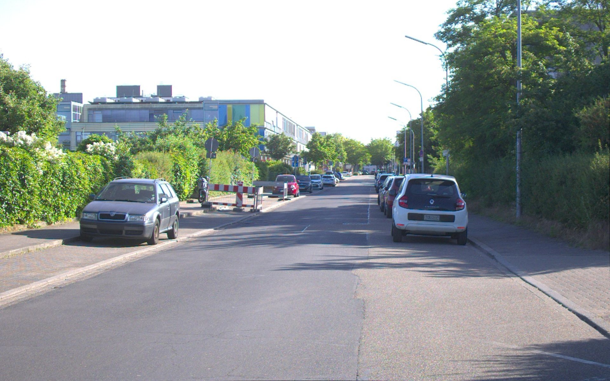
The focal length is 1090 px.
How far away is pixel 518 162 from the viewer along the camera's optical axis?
35334 mm

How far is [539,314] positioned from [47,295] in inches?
240

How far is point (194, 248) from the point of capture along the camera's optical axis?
23.3 metres

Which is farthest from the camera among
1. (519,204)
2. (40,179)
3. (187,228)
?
(519,204)

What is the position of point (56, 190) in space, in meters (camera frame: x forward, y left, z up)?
(28.51, 6.45, -0.10)

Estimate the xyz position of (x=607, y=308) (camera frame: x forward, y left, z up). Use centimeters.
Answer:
(1296, -363, -144)

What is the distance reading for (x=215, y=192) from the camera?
167ft

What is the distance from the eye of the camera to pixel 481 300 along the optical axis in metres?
13.5

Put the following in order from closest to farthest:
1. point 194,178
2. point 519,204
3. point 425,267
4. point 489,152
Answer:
point 425,267, point 519,204, point 489,152, point 194,178

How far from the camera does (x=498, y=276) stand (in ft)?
57.0

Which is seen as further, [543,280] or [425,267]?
[425,267]

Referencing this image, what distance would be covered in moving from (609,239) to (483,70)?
63.9ft

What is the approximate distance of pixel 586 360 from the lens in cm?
911

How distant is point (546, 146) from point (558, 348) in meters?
21.0

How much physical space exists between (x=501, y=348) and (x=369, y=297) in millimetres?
3894

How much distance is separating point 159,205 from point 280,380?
17.1 metres

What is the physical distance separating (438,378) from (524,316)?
4.15 m

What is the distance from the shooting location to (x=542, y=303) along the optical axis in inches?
534

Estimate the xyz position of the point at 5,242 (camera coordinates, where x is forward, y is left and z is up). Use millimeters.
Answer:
(21393, 5844, -1080)

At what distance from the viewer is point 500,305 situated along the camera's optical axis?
13086 millimetres

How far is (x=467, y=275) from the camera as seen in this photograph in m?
17.2

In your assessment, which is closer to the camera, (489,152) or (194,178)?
(489,152)

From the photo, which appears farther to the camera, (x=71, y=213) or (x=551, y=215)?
(x=71, y=213)
